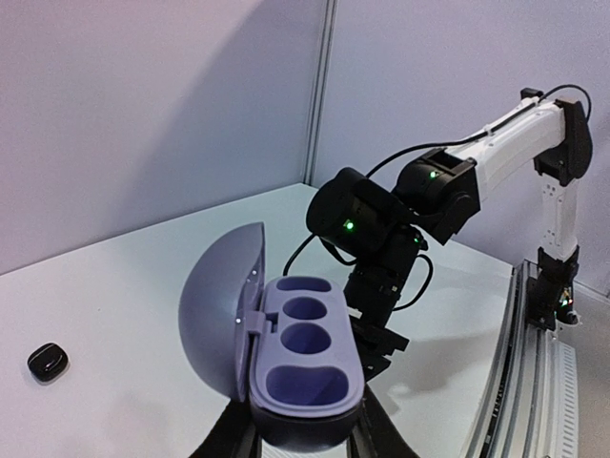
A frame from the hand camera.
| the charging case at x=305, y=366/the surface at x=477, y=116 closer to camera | The charging case at x=305, y=366. |
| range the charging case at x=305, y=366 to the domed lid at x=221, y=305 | 2.5 cm. |
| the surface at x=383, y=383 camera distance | 37.0 cm. |
